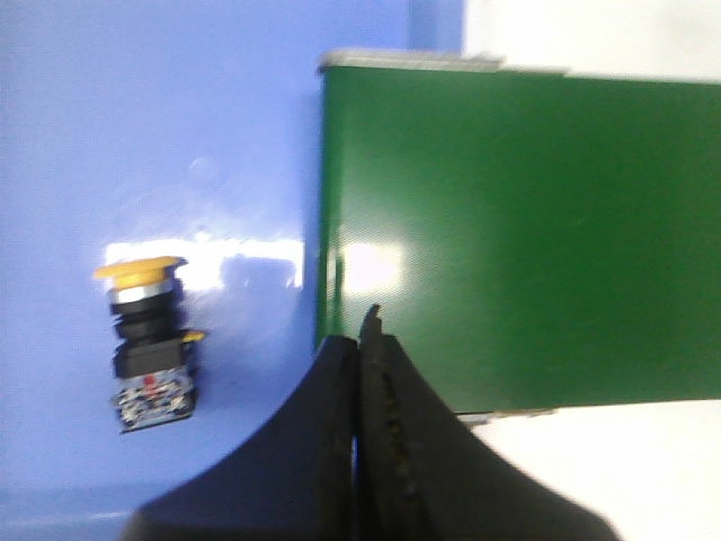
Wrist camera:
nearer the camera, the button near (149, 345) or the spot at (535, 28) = The button near (149, 345).
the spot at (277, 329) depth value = 29 centimetres.
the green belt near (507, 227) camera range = 25 centimetres.
